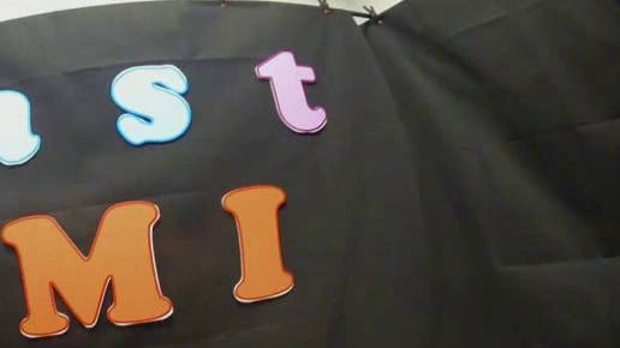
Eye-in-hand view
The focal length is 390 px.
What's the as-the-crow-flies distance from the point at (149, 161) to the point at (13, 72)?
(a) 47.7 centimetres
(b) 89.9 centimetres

a

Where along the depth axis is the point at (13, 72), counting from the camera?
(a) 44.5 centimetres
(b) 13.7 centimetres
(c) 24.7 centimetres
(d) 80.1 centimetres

d

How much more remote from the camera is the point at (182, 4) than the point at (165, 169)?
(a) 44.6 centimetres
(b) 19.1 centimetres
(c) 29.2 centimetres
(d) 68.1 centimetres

b

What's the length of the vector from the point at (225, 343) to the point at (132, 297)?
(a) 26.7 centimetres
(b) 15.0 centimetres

a

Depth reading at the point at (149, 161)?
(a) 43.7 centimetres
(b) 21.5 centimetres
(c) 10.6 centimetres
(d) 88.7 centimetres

d

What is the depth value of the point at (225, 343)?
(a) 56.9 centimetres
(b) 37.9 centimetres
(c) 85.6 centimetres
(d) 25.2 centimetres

c

